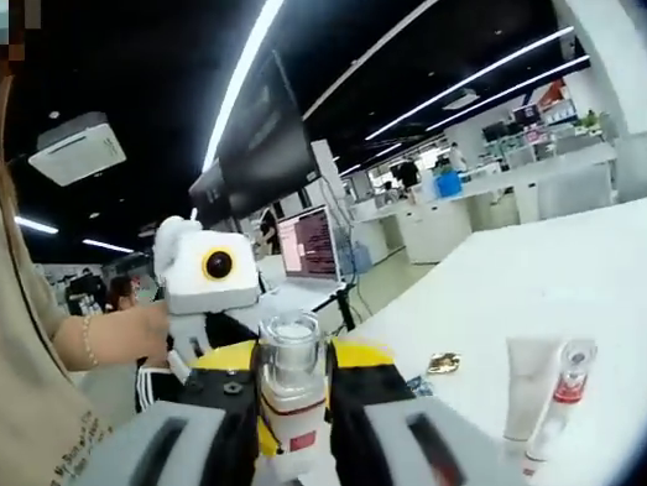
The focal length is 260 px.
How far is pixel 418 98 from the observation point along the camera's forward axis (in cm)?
414.9

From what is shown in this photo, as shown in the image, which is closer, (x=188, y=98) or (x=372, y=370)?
(x=372, y=370)

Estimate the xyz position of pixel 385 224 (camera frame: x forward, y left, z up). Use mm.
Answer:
(4044, -984, 285)

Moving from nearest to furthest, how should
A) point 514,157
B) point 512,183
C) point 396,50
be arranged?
point 512,183 < point 396,50 < point 514,157

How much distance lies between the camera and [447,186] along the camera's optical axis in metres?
2.677

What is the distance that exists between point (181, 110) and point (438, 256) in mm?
3369

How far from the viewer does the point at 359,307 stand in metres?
2.685

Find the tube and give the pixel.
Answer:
[527, 382]

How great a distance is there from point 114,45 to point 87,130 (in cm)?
85.5

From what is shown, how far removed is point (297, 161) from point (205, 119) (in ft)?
9.159

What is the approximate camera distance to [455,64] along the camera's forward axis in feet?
9.935

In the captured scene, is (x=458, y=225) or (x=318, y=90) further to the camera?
(x=318, y=90)

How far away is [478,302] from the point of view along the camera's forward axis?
1.897ft

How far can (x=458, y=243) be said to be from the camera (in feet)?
8.327

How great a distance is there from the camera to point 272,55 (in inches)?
20.43

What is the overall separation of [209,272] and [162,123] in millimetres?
3079

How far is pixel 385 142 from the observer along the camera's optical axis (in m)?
5.315

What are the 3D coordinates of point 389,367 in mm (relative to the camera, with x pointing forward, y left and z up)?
(86, -25, -46)
